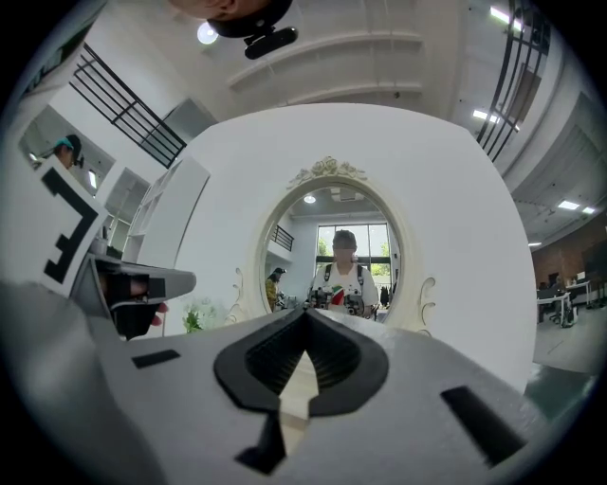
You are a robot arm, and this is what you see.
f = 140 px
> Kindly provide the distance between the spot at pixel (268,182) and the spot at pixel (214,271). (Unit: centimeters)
Just about 47.8 cm.
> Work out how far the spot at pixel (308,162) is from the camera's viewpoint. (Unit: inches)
Estimated at 23.5 in.
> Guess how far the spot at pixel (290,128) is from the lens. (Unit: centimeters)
That's 79.8 cm.
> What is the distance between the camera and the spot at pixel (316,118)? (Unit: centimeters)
Depth: 76.2 cm.
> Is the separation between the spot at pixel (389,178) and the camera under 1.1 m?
yep
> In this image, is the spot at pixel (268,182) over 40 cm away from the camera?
yep
